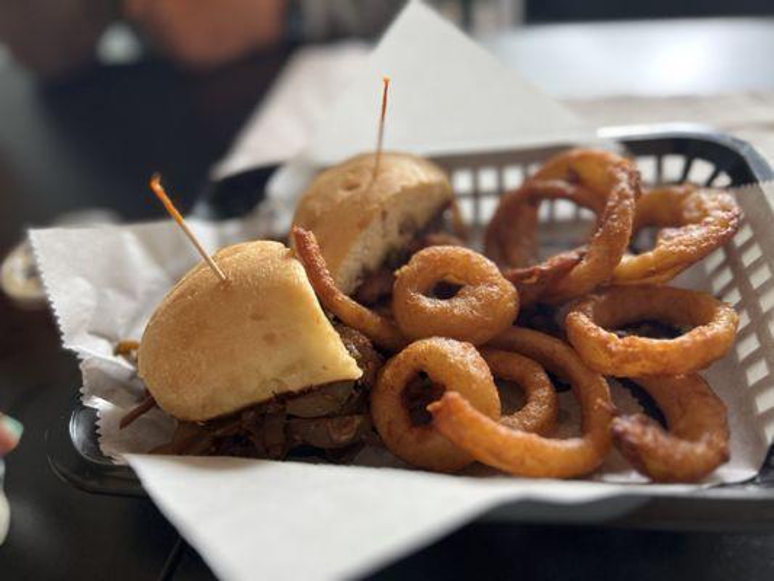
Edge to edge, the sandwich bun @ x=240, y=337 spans 4 in.
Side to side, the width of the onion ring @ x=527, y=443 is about 3 in.
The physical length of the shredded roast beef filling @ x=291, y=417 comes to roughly 4 in.
